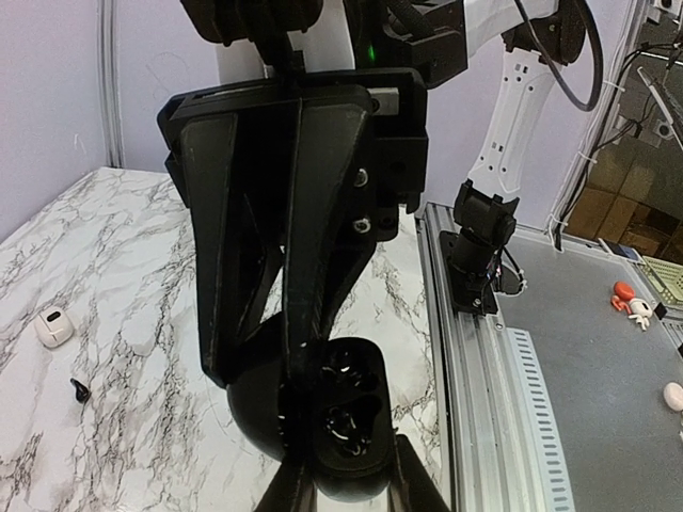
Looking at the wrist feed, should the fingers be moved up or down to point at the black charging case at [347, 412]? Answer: Up, in its own frame.
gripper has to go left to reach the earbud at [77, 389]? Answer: yep
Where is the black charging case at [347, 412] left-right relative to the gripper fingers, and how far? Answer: 0.1 centimetres left.
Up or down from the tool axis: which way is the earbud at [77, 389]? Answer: It's down.
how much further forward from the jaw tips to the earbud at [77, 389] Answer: About 13.2 centimetres, forward only.
